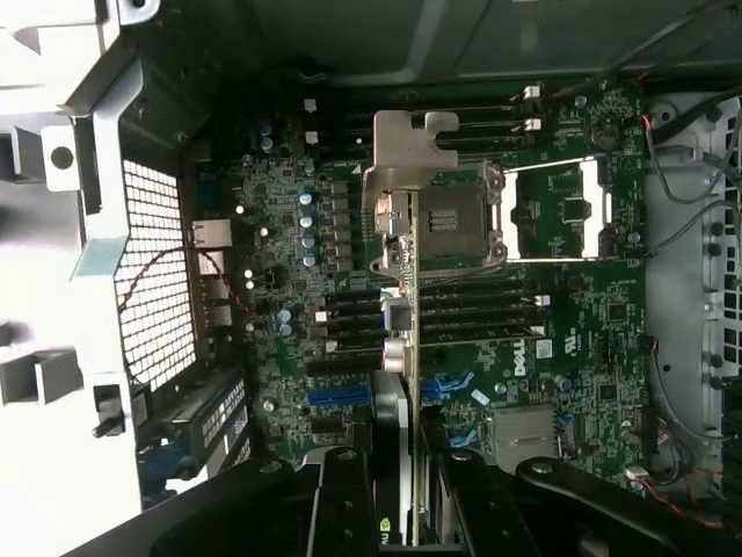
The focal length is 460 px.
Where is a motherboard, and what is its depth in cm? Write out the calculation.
Pixel: (531, 356)
Opposite edges: (240, 291), (643, 281)
Apparent size = √((643 − 240)² + (291 − 281)²) = 403 px
Physical size ≈ 28.3 cm
Depth = focal length × physical size / apparent size = 460 × 28.3 / 403 = 32.3 cm
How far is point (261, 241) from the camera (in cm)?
31.1
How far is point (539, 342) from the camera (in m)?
0.323
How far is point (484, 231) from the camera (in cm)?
31.2
